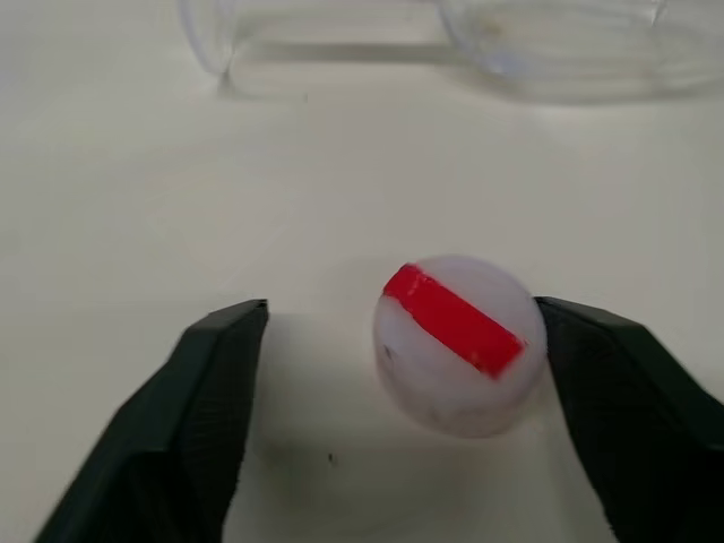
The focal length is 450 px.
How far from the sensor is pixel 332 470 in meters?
0.088

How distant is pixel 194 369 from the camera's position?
0.067m

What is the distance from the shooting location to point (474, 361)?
8.3 cm

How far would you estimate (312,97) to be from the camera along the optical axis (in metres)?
0.162

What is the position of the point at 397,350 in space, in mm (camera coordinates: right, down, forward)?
(8, 15, 87)

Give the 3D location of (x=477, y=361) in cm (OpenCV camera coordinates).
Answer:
(2.3, 1.6, 8.3)

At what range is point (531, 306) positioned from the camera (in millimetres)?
87

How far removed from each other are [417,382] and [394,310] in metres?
0.015

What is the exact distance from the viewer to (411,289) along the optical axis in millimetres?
88

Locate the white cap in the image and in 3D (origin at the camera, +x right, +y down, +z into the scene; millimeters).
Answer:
(458, 343), at (19, 13, 84)

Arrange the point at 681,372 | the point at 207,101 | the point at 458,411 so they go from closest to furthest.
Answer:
the point at 681,372, the point at 458,411, the point at 207,101

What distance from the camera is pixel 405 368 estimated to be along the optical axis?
8.6 centimetres

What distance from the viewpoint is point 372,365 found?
0.325ft

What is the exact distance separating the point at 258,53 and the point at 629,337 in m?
0.166

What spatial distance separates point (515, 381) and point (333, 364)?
0.038 meters

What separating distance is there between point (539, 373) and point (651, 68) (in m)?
0.158

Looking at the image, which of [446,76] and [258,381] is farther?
[446,76]

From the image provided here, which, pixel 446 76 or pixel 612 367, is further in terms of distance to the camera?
pixel 446 76
